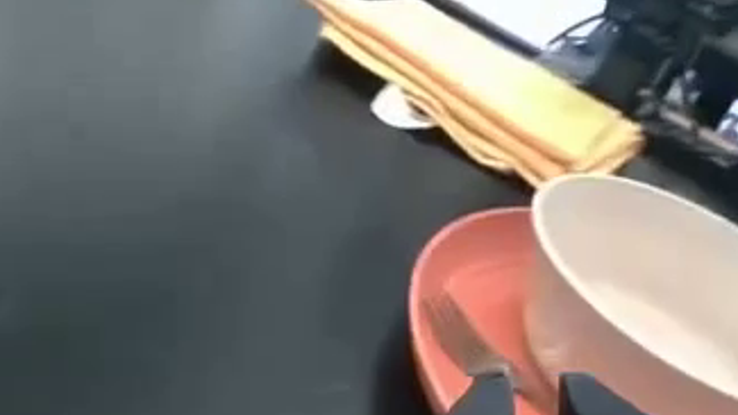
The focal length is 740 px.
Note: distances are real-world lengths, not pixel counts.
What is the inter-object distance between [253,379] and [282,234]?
100 mm

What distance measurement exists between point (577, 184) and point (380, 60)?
0.226 meters

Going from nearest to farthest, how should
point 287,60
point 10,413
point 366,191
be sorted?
1. point 10,413
2. point 366,191
3. point 287,60

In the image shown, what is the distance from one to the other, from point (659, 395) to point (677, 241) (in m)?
0.147

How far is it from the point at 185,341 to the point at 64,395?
49 mm

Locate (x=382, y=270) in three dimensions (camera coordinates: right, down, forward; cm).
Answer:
(0.8, 3.2, 36.7)

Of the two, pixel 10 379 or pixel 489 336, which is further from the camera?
pixel 489 336

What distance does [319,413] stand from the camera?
27.6 cm

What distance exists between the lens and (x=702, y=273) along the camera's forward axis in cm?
37.4

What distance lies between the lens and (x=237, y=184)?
0.393 metres

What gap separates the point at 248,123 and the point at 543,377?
0.236 meters

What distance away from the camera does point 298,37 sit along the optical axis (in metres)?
0.591

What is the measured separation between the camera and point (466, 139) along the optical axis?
514mm

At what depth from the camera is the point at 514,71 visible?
63.4 cm

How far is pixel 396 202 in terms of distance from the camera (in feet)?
1.404

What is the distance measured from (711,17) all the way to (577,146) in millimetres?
129

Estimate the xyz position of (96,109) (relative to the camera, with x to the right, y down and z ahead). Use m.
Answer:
(-0.139, -0.049, 0.413)

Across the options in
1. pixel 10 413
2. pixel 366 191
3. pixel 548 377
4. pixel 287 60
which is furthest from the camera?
pixel 287 60

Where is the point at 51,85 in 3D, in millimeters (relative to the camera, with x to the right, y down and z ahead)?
(-164, -63, 420)

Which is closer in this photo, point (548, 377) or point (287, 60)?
point (548, 377)

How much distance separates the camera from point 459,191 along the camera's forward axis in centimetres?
46.3

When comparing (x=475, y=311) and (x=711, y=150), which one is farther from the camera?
(x=711, y=150)

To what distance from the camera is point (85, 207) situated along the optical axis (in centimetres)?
34.2
